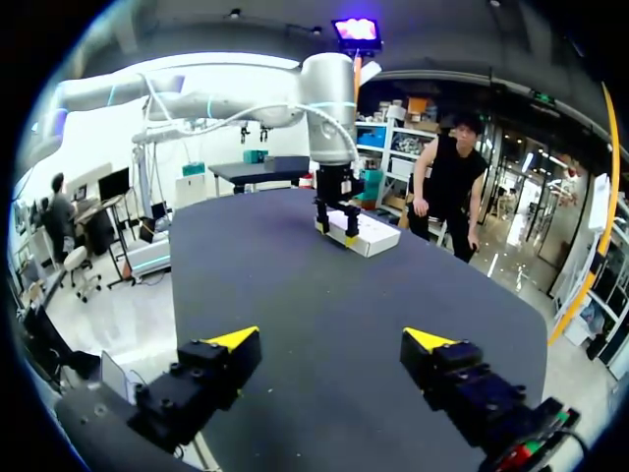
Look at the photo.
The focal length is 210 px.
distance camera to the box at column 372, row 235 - 19.8 in
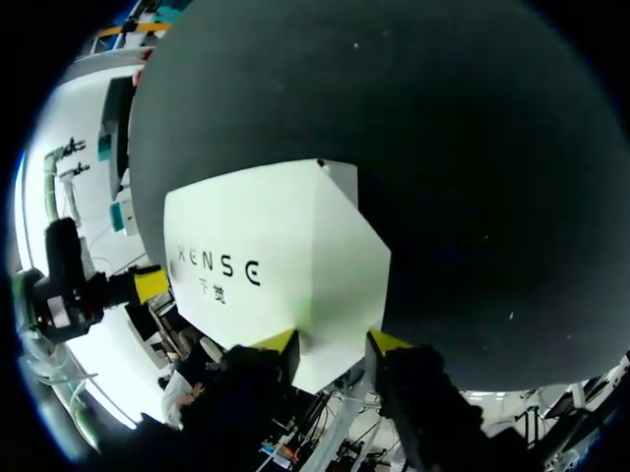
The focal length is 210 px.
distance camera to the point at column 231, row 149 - 6.1 in
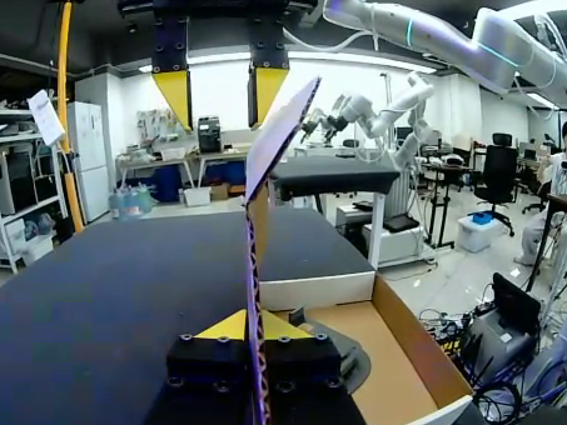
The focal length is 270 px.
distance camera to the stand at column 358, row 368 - 7.7 in
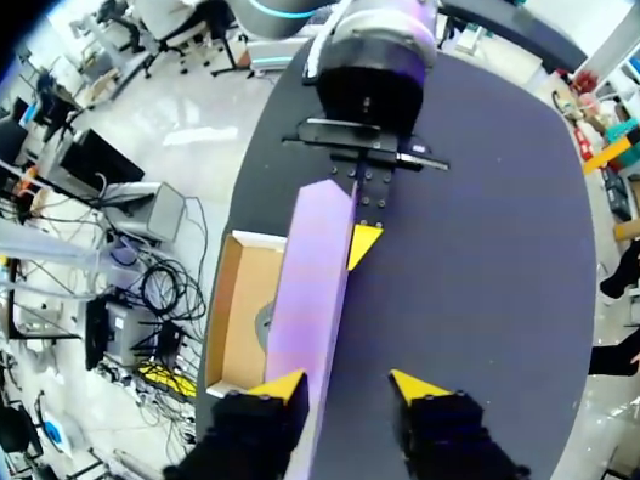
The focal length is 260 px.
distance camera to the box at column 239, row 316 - 12.0 in
